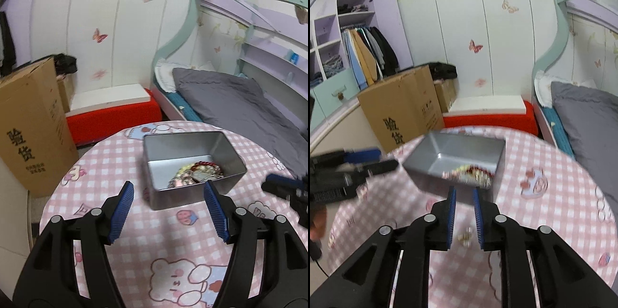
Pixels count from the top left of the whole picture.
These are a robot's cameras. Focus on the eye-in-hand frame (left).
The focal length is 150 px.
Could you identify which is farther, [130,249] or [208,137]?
[208,137]

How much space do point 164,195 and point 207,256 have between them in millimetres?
112

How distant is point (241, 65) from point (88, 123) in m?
1.89

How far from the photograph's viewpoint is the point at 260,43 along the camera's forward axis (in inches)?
38.77

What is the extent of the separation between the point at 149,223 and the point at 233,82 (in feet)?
4.65

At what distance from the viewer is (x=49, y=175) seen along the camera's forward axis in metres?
0.73

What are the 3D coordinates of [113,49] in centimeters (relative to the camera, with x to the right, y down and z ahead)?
(-35.7, -84.7, 95.0)

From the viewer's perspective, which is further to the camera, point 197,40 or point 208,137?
point 197,40

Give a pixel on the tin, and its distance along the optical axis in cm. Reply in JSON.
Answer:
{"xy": [191, 166], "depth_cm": 24.8}

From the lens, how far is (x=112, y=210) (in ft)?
0.27

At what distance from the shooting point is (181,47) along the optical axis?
1103mm

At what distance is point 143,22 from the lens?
836 millimetres

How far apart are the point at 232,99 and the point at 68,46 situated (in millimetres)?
1375

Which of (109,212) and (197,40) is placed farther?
(197,40)

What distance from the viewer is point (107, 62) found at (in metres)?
1.02

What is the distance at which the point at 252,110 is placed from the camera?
0.88m

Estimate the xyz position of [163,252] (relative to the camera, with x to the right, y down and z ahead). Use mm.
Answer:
(9, 132, 164)

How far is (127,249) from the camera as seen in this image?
0.16 meters
